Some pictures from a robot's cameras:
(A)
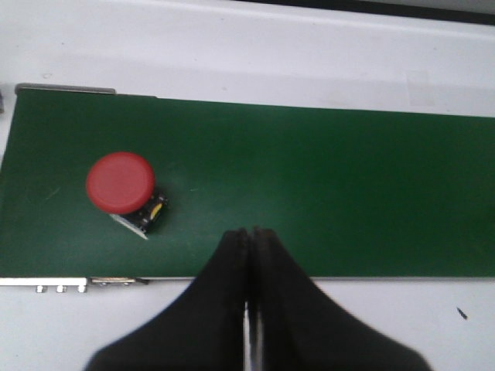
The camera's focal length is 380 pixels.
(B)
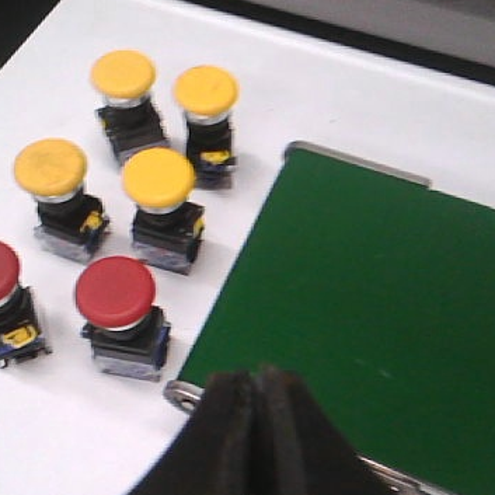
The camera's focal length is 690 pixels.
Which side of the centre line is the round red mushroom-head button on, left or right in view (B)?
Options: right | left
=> left
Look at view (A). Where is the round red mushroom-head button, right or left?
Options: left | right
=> left
